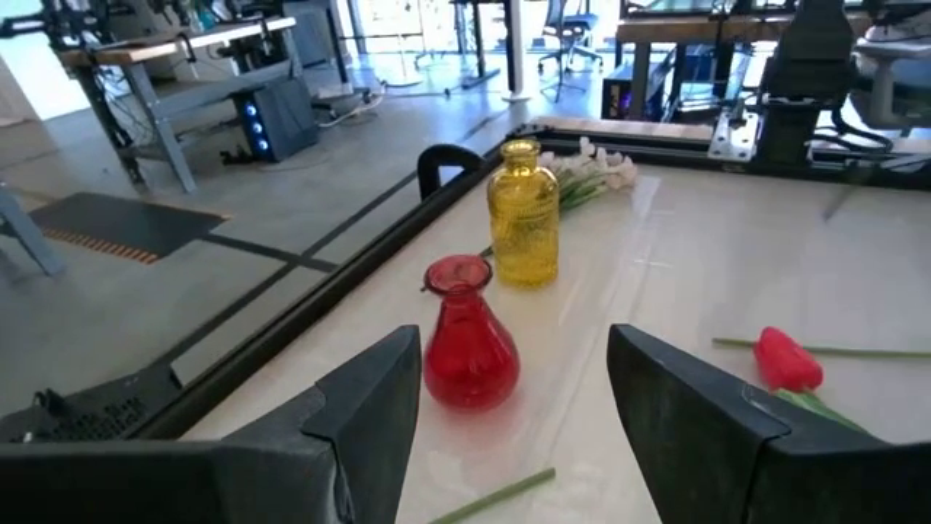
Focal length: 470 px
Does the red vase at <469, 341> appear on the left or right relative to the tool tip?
Left
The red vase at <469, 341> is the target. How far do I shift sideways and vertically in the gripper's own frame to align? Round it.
Left 1 centimetre, down 9 centimetres
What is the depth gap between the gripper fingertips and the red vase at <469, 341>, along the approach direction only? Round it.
Approximately 17 centimetres
